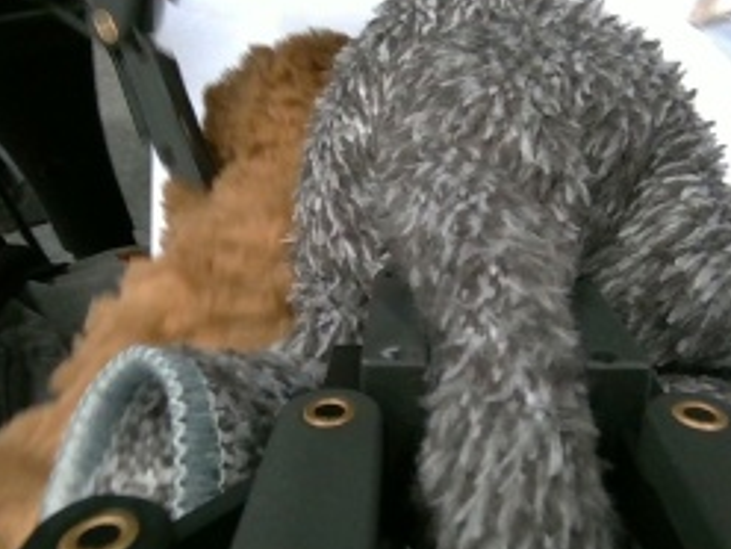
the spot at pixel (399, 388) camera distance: 8 centimetres
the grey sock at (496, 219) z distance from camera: 8 centimetres
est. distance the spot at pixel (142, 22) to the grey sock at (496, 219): 13 centimetres
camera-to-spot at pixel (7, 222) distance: 137 centimetres
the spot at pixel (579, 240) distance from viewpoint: 9 centimetres
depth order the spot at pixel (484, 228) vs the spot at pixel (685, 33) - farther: The spot at pixel (685, 33)
